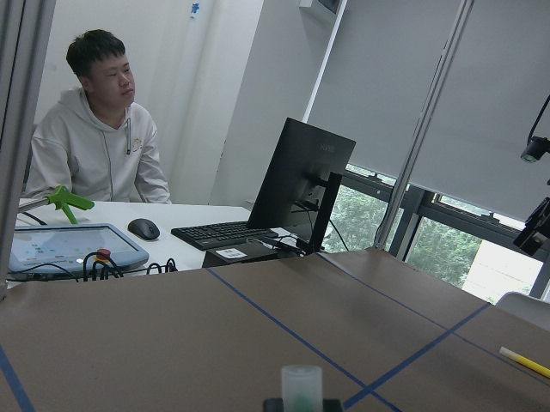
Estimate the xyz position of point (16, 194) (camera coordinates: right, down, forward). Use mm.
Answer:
(-322, -17, 496)

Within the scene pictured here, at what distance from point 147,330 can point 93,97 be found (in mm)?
1017

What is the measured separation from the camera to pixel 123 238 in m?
1.04

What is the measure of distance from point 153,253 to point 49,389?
26.16 inches

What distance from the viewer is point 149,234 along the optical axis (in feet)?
3.80

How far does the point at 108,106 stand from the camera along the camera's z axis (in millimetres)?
1342

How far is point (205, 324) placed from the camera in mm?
626

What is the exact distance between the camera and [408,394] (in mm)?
606

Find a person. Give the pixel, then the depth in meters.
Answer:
(98, 128), 1.369 meters

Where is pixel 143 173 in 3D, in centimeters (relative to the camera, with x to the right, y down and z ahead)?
(-52.1, -13.5, 158.5)

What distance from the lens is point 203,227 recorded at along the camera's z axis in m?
1.36

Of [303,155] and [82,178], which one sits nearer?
[303,155]

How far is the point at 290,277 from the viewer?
91.7 centimetres

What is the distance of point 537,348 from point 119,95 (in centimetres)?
140.4

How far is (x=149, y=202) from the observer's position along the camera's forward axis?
5.309 ft

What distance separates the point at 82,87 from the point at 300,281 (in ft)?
3.23

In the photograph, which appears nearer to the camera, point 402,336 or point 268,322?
point 268,322

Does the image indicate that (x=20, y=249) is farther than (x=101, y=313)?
Yes
